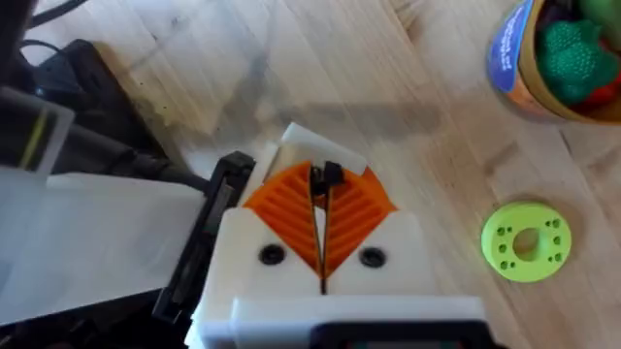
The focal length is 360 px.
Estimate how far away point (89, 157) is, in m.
0.201
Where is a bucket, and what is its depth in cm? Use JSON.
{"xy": [514, 74], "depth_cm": 30.7}
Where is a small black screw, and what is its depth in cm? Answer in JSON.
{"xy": [273, 253], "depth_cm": 13.9}
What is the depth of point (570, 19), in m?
0.302
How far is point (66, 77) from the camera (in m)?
0.377
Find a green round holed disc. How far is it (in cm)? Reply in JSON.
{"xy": [525, 265], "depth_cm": 37.8}
